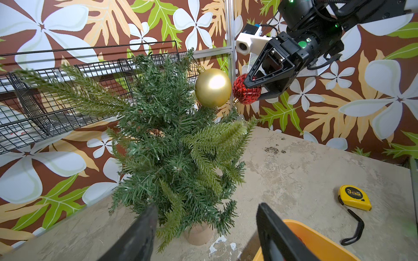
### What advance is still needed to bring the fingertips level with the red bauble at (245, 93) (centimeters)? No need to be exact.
21

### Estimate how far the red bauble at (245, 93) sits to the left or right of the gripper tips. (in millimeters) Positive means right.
69

